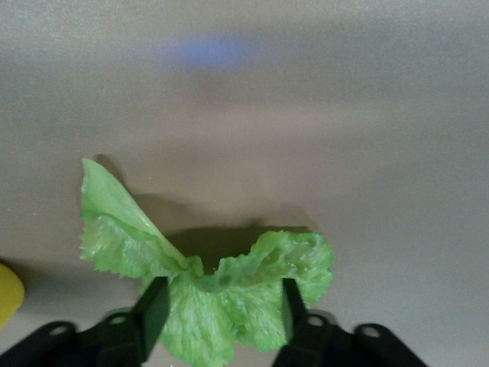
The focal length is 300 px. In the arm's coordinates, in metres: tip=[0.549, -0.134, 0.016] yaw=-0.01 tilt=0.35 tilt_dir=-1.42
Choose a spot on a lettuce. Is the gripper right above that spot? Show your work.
Lettuce: at (226, 307)
Where the gripper would land: (226, 265)
Offset right in the picture ≈ -0.001 m
Offset up in the picture ≈ -0.024 m
Picture right, in the arm's axes = (cos(yaw), sin(yaw)) = (cos(-0.01), sin(-0.01)) = (1.000, -0.010)
Picture up, in the arm's axes = (-sin(yaw), cos(yaw)) = (0.010, 1.000)
Move = offset right × picture right + offset up × picture up = -0.001 × (1.000, -0.010) + (-0.024) × (0.010, 1.000) = (-0.001, -0.024) m
New position = tip + move = (0.549, -0.134) + (-0.001, -0.024) = (0.548, -0.158) m
Distance to move = √((-0.001)² + (-0.024)²) = 0.024 m
Lined up (within 0.02 m)? 0.024 ≥ 0.02, so no
